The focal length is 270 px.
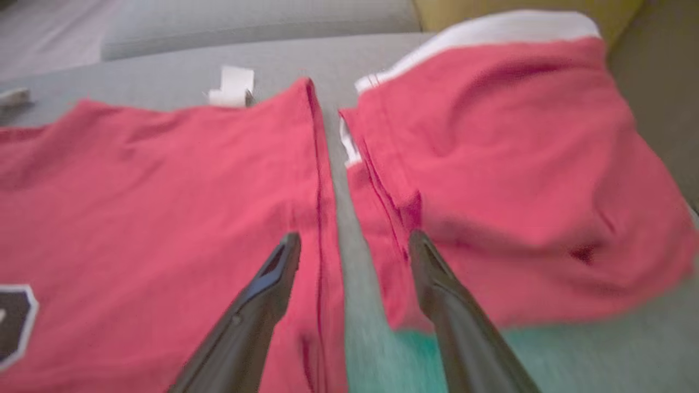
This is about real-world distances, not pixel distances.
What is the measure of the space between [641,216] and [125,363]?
0.805 ft

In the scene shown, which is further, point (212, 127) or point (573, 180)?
point (212, 127)

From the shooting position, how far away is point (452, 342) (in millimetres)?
68

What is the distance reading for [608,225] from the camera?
0.363 feet

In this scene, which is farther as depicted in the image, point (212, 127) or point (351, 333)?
point (212, 127)

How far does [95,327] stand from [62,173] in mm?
118

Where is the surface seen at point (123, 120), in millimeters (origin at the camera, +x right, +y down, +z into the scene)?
(-166, -71, 191)

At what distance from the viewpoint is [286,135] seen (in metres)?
0.187

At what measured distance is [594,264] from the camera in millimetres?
114

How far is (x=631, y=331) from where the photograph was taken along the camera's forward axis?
0.122 metres

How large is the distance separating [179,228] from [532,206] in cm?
17.5

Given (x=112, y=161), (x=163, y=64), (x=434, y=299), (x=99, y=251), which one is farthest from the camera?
(x=163, y=64)

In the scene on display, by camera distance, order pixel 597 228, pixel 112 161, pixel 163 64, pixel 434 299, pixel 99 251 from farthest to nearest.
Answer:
pixel 163 64
pixel 112 161
pixel 99 251
pixel 597 228
pixel 434 299

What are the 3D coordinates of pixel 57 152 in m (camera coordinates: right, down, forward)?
(-0.199, -0.045, 0.174)

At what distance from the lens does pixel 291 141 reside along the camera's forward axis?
183mm

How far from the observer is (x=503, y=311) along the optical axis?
0.108 meters

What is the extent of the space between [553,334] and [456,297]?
0.085 metres

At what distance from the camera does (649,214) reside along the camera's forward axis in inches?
4.84

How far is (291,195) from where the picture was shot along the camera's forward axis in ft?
0.519

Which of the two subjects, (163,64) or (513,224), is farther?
(163,64)

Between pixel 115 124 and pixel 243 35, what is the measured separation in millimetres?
304

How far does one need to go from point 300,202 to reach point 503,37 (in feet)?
0.527

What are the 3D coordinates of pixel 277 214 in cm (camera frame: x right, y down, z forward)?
(-4.1, -0.2, 15.2)
